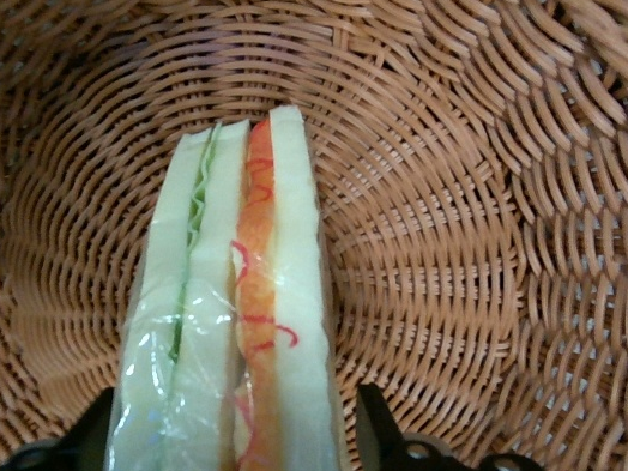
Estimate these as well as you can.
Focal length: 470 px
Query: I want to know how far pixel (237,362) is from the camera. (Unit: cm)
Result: 9.7
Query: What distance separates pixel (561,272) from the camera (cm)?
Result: 16.4
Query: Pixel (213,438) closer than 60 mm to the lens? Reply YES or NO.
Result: NO
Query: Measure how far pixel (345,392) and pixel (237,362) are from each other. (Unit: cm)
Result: 10.4
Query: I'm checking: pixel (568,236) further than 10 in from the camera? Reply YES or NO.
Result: NO
